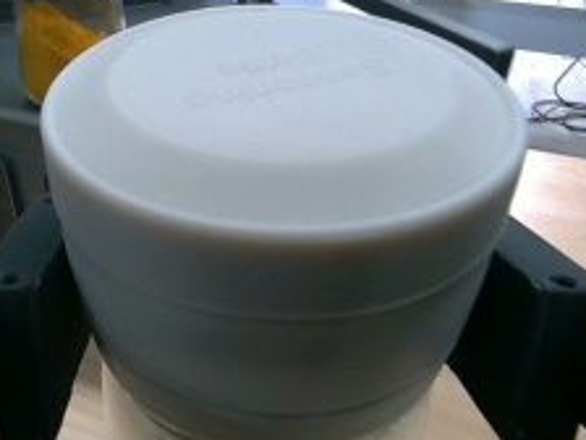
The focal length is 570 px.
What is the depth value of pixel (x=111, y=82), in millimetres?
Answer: Approximately 66 millimetres.
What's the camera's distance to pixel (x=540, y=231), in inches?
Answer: Approximately 17.4 inches.
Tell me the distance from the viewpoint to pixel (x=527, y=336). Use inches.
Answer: Approximately 3.0 inches.
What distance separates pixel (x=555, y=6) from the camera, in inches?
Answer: Approximately 70.7 inches.
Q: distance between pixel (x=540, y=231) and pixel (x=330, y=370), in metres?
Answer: Approximately 0.415 metres.
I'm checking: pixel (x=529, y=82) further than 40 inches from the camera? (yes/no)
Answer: Yes.
